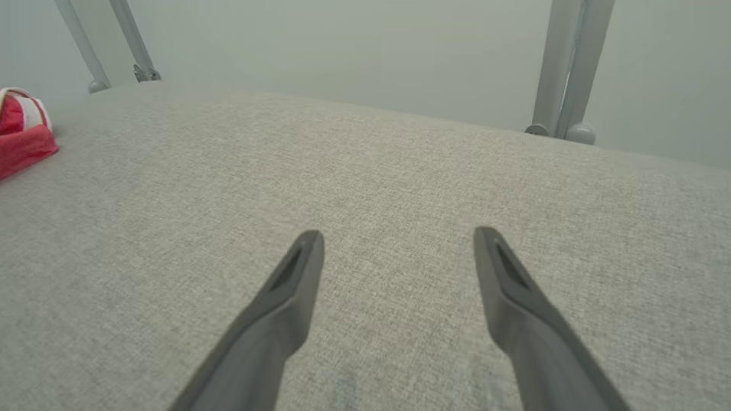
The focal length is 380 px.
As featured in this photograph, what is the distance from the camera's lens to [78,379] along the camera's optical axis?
14.9cm

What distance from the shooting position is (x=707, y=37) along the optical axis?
41.0 centimetres

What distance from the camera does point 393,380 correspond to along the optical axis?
13.3cm

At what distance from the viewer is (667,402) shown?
0.116 metres

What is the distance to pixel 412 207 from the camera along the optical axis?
211 mm

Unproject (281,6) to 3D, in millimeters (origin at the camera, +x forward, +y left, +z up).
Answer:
(689, 151, 358)

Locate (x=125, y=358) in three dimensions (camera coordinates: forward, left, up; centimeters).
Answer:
(15.4, 9.6, -6.2)

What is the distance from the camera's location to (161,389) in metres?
0.141

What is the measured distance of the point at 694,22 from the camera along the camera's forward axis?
1.344ft

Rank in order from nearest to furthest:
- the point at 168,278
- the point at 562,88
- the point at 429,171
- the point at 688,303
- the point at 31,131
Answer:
1. the point at 688,303
2. the point at 168,278
3. the point at 429,171
4. the point at 31,131
5. the point at 562,88

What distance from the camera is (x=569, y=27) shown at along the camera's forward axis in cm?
47.9

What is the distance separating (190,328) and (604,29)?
0.559 m

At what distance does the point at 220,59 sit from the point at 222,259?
0.786 m

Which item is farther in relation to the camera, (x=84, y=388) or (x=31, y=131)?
(x=31, y=131)

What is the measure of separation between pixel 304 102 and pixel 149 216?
205 mm

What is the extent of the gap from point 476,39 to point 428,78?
9.9cm

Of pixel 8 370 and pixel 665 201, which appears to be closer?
pixel 8 370

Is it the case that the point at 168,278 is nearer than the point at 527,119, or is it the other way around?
the point at 168,278

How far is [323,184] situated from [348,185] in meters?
0.016

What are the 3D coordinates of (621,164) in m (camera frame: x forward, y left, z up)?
(0.243, -0.171, 0.027)

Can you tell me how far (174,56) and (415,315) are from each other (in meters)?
0.995

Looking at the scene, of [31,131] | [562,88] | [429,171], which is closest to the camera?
[429,171]

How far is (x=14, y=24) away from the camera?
2.591 feet
